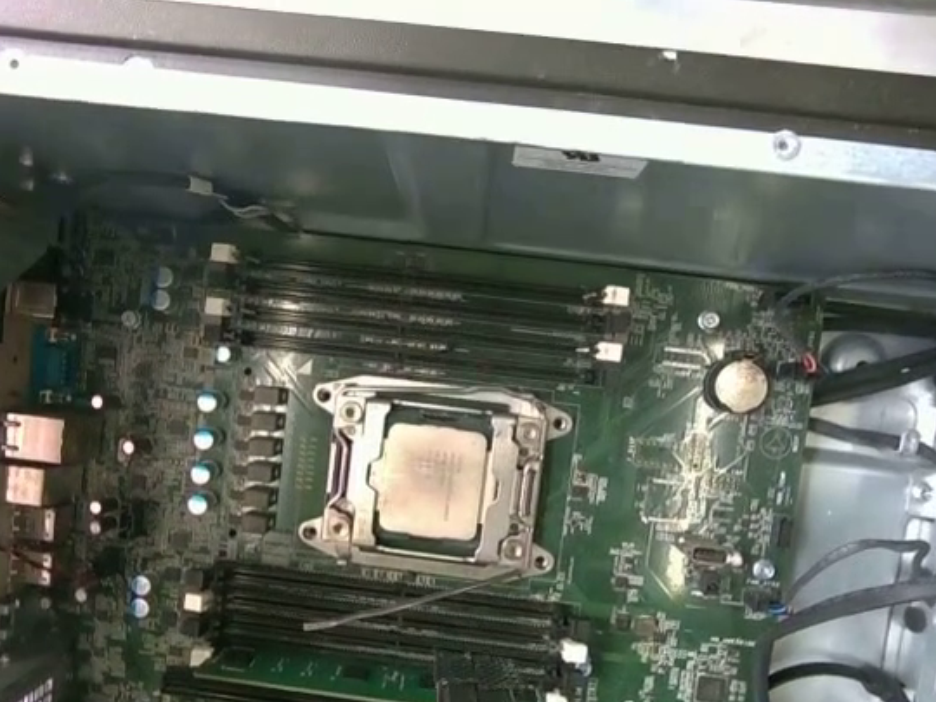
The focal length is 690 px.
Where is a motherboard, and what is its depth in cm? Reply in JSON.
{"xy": [318, 432], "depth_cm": 28.0}
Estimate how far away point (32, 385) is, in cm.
27.2
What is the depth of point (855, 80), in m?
0.118
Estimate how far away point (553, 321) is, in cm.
26.8
